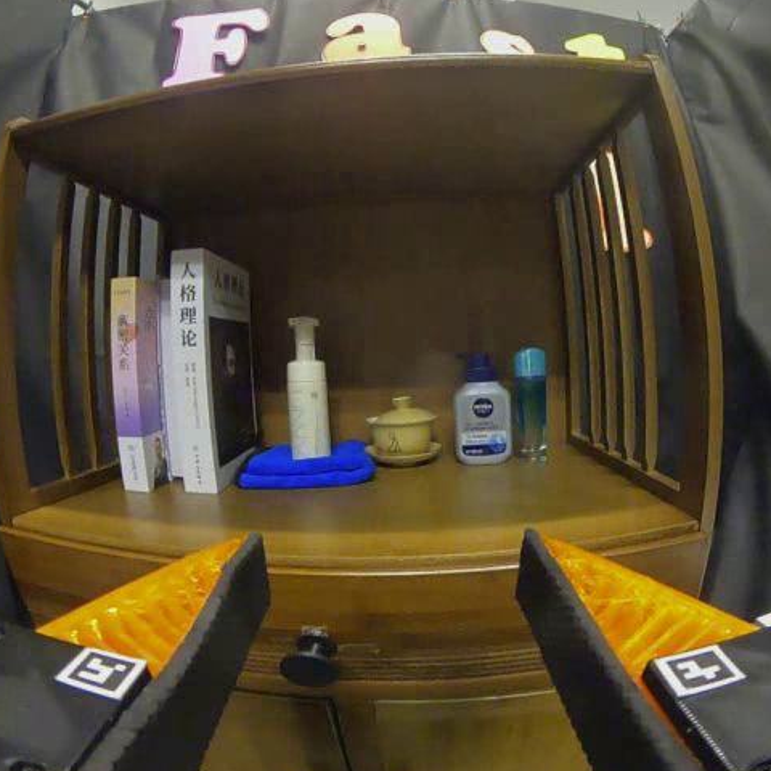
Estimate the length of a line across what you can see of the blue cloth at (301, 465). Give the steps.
Actual span ≈ 12.8 cm
Edge pixels: (243, 470), (372, 461)
Span in the image = √((372 - 243)² + (470 - 461)²) = 129 px
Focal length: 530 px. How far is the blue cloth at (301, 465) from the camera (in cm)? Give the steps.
Depth = focal length · actual span / span in the image = 530 · 12.8 / 129 = 52.6 cm
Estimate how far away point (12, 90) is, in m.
0.839
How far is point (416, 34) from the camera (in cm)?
132.5
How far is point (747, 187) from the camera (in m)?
1.040
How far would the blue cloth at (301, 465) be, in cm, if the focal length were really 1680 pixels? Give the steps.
Depth = focal length · actual span / span in the image = 1680 · 12.8 / 129 = 166.7 cm
